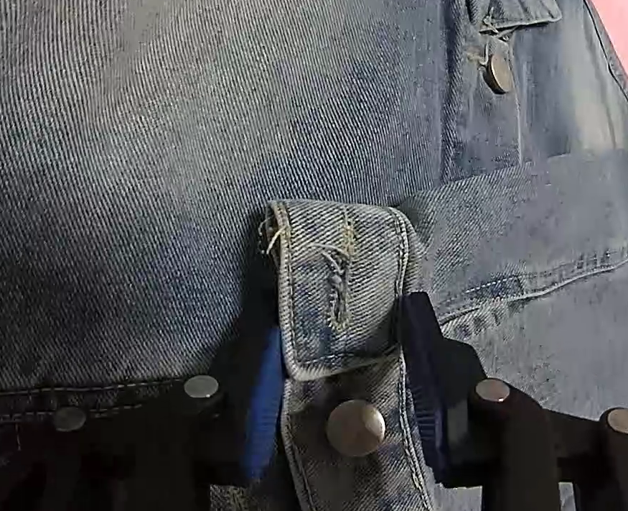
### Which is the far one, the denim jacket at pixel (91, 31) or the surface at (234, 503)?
the surface at (234, 503)

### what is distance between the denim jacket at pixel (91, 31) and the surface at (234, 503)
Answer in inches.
about 4.8 in

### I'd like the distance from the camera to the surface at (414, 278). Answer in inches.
about 5.1 in

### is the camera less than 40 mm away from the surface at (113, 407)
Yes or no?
no

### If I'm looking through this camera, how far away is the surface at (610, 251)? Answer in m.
about 0.201 m

